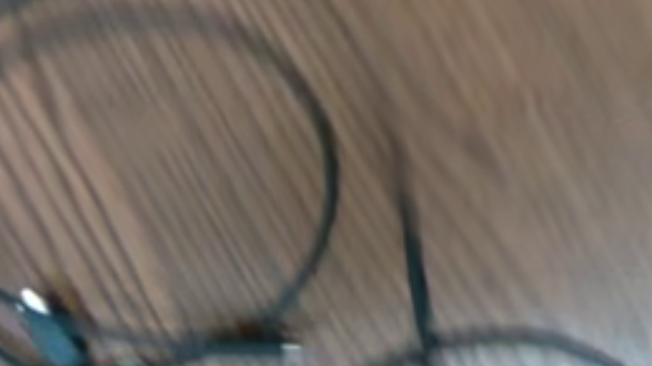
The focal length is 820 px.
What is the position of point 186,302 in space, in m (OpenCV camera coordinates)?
(-0.048, 0.043, 0.310)

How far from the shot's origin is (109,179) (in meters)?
0.318

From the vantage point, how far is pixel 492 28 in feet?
1.009

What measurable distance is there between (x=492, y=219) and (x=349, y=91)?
2.80 inches

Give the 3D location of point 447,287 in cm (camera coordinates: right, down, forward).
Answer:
(4.5, 3.8, 29.9)

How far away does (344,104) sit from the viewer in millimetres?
311

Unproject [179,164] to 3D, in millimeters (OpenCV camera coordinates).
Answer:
(-50, -6, 316)

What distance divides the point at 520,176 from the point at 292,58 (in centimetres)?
9.5

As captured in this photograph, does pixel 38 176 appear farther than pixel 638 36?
Yes

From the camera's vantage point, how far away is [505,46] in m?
0.306

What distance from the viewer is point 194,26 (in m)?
0.321

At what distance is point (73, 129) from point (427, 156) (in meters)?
0.127

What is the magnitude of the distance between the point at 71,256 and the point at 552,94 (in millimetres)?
184

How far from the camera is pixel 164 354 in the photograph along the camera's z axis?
0.309m

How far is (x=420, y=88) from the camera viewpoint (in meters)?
0.308

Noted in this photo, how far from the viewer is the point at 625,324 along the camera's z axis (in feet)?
0.947

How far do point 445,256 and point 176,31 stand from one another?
128 millimetres

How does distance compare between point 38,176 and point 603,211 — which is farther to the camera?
point 38,176

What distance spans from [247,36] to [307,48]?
22mm

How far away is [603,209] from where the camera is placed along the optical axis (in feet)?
0.967

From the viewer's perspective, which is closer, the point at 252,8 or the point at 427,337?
the point at 427,337
